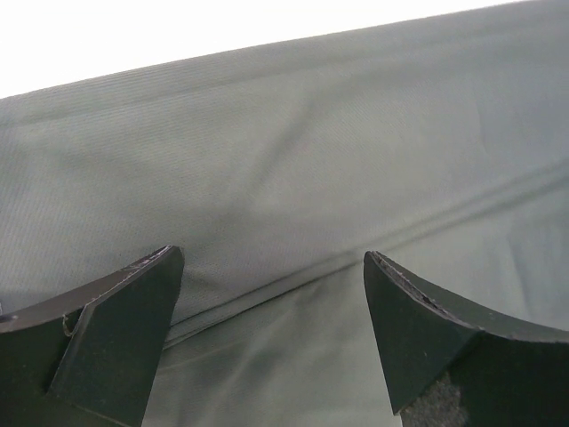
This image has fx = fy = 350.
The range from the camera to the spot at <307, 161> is 17.1cm.
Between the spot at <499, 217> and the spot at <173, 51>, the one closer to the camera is the spot at <173, 51>.
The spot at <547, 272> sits 22.1cm from the camera.
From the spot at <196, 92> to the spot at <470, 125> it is 15.6cm.
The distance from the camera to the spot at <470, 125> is 20.2cm.
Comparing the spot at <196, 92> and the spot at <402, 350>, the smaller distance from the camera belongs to the spot at <402, 350>.
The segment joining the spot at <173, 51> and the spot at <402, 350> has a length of 14.8cm.
